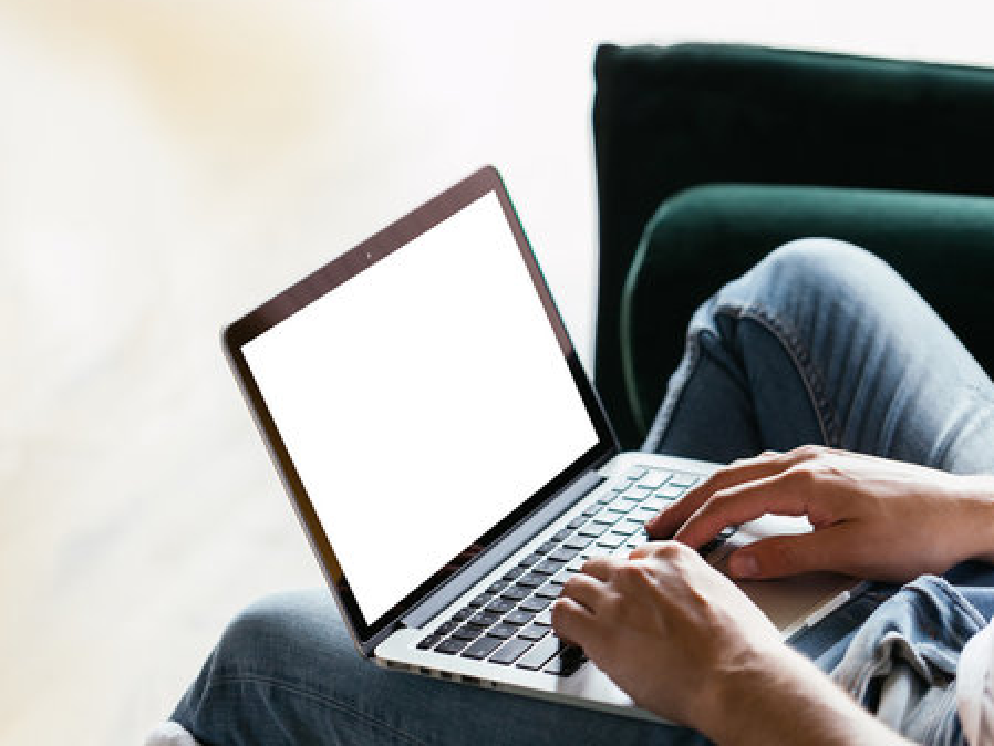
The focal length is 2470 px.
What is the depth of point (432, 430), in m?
1.448
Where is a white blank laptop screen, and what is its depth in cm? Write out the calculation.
Pixel: (421, 401)
Edges: (359, 605), (492, 193)
Span in the image = sqrt((492 - 359)**2 + (605 - 193)**2) = 433 px
Physical span ~ 25.3 cm
Depth = focal length * physical span / span in the image = 2470 * 25.3 / 433 = 144.3 cm
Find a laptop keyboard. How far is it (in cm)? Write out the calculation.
Pixel: (547, 572)
Edges: (461, 656), (687, 472)
Span in the image = sqrt((687 - 461)**2 + (656 - 472)**2) = 291 px
Physical span ~ 16.7 cm
Depth = focal length * physical span / span in the image = 2470 * 16.7 / 291 = 141.7 cm
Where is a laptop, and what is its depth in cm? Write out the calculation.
Pixel: (463, 450)
Edges: (317, 273), (649, 716)
Span in the image = sqrt((649 - 317)**2 + (716 - 273)**2) = 554 px
Physical span ~ 32.2 cm
Depth = focal length * physical span / span in the image = 2470 * 32.2 / 554 = 143.6 cm
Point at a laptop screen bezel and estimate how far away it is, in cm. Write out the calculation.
Pixel: (342, 277)
Edges: (368, 649), (435, 198)
Span in the image = sqrt((435 - 368)**2 + (649 - 198)**2) = 456 px
Physical span ~ 26.0 cm
Depth = focal length * physical span / span in the image = 2470 * 26.0 / 456 = 140.8 cm
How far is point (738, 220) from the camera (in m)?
1.767
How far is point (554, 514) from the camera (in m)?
1.516
